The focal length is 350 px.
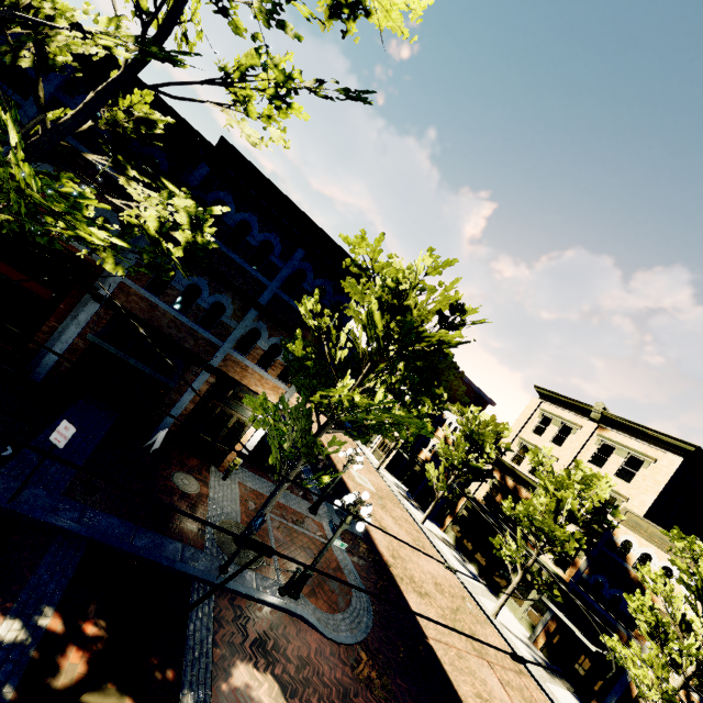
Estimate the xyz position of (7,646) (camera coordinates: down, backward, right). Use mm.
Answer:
(4464, -5320, -5212)

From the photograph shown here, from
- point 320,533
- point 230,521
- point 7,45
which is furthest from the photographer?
point 320,533

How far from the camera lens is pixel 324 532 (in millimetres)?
15312

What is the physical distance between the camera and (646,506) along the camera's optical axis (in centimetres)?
2077

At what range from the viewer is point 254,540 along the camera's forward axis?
8.30 feet

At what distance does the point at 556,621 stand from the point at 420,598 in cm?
1055

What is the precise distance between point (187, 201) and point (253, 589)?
10949mm

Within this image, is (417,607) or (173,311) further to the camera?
(417,607)

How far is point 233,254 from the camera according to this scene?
12.2 metres

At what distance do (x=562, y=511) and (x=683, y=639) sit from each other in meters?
6.25

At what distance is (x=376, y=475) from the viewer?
3262 cm

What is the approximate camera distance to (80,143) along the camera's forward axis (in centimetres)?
1084

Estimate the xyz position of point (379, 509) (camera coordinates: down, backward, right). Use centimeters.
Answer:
(1079, -2406, 192)

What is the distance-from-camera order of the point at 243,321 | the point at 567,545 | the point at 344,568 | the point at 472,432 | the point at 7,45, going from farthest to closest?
1. the point at 472,432
2. the point at 567,545
3. the point at 344,568
4. the point at 243,321
5. the point at 7,45

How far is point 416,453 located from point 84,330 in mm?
32027

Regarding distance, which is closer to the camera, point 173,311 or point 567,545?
point 173,311

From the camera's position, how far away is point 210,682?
682 cm

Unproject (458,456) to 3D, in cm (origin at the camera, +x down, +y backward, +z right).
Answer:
(780, -2614, 796)

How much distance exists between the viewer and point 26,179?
5.23m

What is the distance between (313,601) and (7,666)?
7633 mm

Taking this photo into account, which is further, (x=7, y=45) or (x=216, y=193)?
(x=216, y=193)

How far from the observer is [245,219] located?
39.9 feet

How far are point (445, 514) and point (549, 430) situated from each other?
38.8 feet
